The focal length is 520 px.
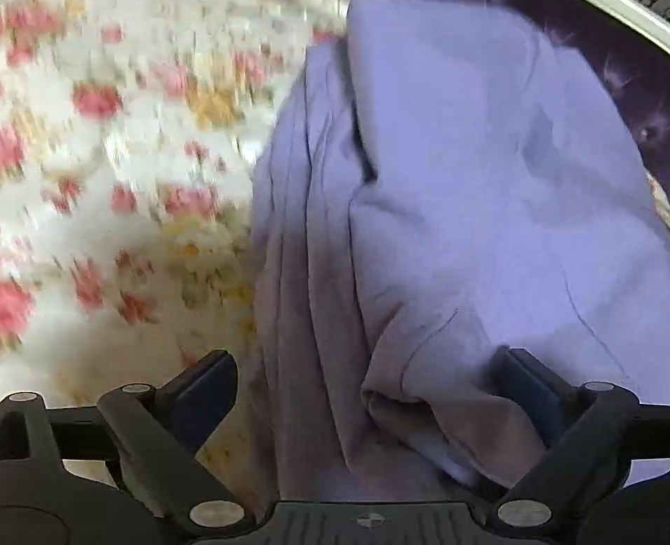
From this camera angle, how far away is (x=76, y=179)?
0.655 ft

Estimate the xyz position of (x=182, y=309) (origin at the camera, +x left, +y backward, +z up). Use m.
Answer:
(0.058, -0.192, -0.015)

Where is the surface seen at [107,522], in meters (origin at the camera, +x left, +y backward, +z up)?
(0.030, -0.057, -0.033)

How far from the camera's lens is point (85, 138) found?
21.0 centimetres

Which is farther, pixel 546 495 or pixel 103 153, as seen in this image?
pixel 103 153

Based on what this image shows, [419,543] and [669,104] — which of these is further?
[669,104]

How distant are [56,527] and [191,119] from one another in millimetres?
211

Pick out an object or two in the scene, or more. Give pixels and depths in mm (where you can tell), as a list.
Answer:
- floral sheet (25, 139): 197 mm
- lilac cloth (465, 209)

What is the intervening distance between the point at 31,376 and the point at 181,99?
14.2 centimetres

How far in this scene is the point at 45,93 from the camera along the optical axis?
20.4 centimetres

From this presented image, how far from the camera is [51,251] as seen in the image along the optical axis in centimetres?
18.1

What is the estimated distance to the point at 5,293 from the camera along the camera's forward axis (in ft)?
0.543

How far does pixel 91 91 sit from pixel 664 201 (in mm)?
642

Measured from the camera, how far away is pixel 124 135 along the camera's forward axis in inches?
8.60

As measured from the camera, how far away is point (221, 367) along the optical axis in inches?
4.92

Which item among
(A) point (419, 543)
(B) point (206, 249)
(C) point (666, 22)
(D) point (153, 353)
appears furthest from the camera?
(C) point (666, 22)

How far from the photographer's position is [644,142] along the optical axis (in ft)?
1.884
